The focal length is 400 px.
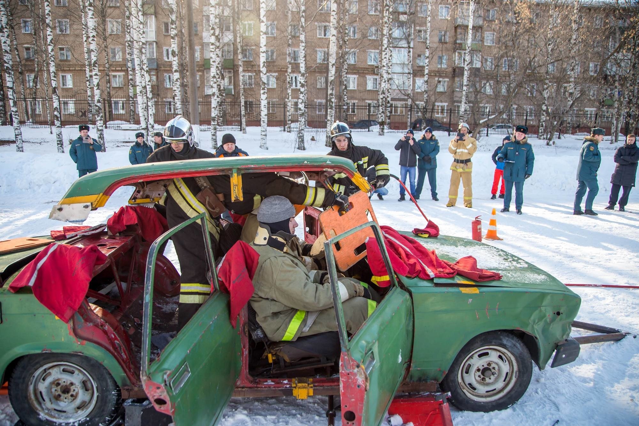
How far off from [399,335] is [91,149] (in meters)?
11.1

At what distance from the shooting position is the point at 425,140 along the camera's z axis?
11.4 m

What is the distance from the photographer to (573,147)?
23891mm

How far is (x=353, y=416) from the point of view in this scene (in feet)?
6.88

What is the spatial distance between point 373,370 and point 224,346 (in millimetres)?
976

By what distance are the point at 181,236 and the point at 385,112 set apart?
22.7 metres

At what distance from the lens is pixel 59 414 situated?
285cm

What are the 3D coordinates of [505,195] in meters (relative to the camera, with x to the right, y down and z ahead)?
(4.61, -0.43, 9.95)

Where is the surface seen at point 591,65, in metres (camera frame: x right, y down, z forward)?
(25.42, -13.78, 37.53)

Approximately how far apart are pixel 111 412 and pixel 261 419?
1041 millimetres

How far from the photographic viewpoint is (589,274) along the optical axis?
5.76m

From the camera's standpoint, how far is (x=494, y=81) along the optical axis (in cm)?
3303

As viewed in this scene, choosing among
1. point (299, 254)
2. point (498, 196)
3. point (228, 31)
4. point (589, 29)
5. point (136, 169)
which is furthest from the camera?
point (228, 31)

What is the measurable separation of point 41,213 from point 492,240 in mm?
9777

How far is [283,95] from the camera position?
36969 mm

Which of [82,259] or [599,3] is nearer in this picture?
[82,259]

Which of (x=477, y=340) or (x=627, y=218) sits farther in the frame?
(x=627, y=218)

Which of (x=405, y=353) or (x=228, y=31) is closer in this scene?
(x=405, y=353)

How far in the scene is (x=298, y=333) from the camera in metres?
2.79

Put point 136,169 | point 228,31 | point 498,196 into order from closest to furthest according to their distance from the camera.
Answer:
point 136,169 → point 498,196 → point 228,31

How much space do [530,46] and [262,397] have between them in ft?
91.4

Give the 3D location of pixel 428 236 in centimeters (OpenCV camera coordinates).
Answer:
(120, 25, 442)

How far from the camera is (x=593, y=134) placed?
9336mm
